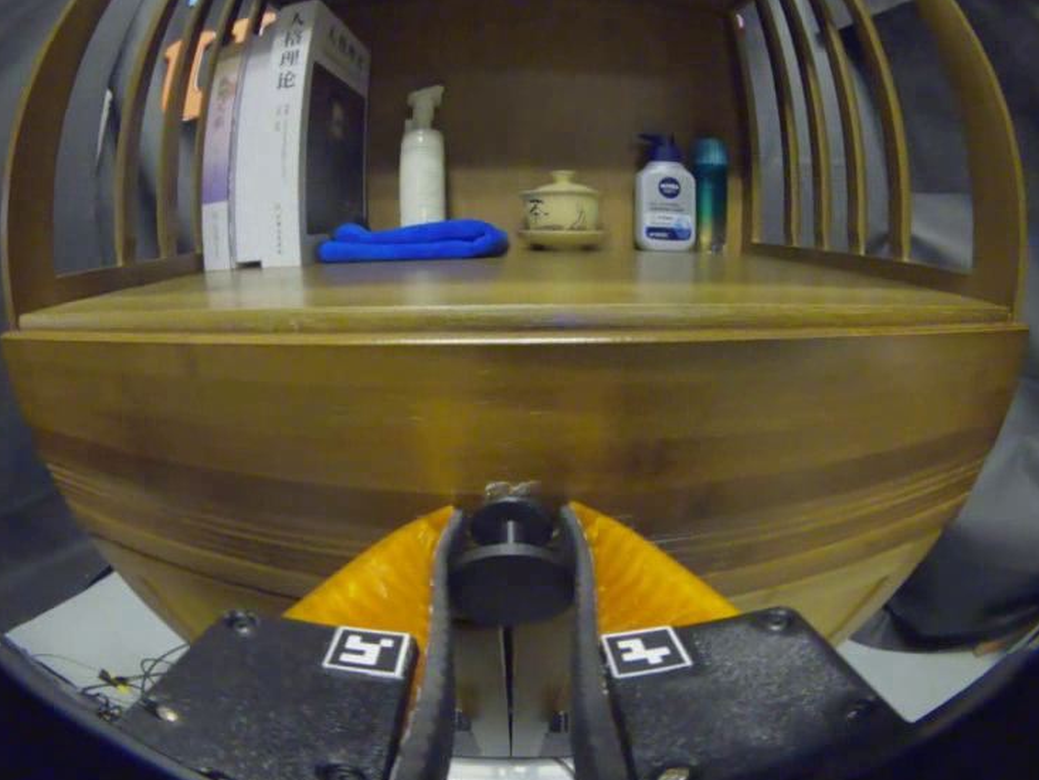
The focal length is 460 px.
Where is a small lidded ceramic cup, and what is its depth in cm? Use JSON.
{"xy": [562, 207], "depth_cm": 38.3}
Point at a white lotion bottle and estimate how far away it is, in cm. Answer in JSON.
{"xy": [664, 202], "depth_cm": 42.4}
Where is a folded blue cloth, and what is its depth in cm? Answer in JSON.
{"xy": [413, 240], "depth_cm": 32.7}
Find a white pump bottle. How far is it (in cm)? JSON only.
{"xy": [421, 162], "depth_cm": 40.6}
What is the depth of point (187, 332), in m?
0.134
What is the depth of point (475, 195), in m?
0.460
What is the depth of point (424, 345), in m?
0.132
